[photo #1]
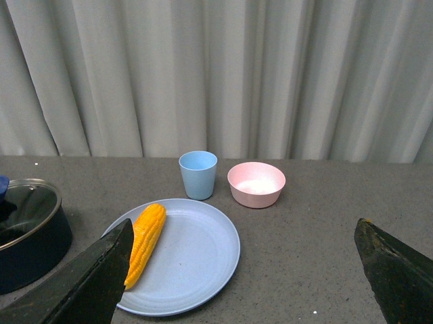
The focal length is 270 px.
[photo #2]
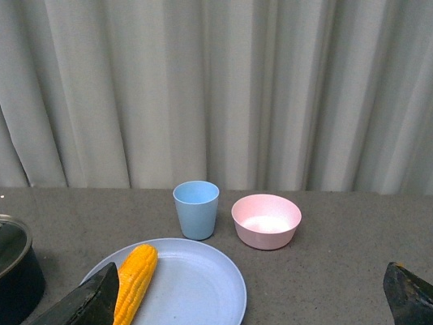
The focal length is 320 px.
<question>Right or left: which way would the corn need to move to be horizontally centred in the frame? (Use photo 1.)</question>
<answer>Right</answer>
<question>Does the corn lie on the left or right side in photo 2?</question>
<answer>Left</answer>
